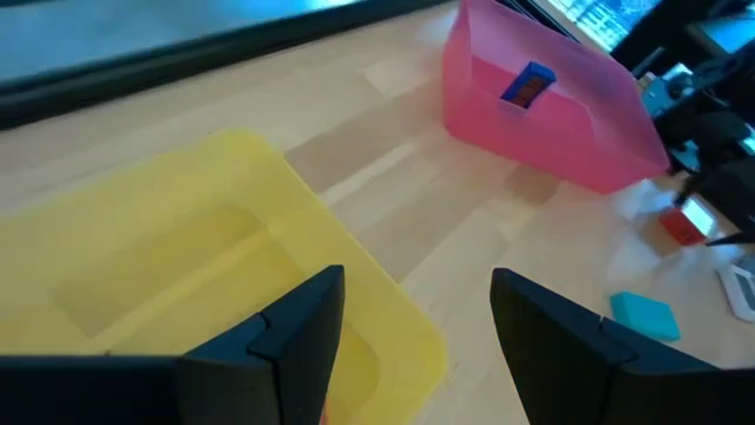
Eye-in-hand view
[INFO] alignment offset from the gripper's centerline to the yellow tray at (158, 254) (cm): 15.0 left / 4.8 down
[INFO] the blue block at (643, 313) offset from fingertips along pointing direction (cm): 20.9
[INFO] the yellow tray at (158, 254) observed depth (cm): 23.8
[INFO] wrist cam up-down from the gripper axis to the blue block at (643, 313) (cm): 15.3 down
